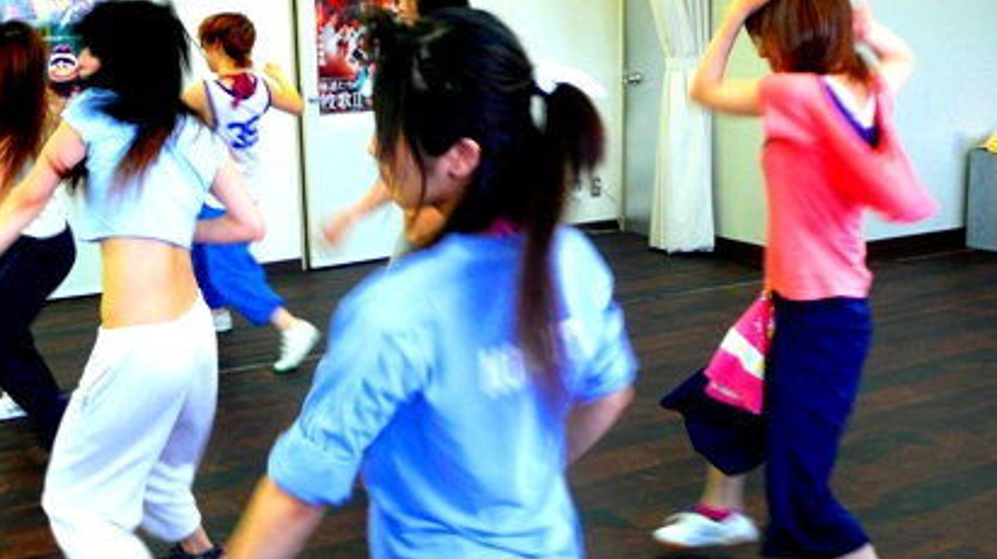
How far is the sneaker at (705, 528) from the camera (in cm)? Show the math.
Edges: (652, 533), (759, 533)
Actual span across the line of sight ≈ 27.8 cm
Span in the image = 759 − 652 = 107 px
Focal length ≈ 1390 px
Distance from the camera = focal length × actual span / span in the image = 1390 × 27.8 / 107 = 361.1 cm
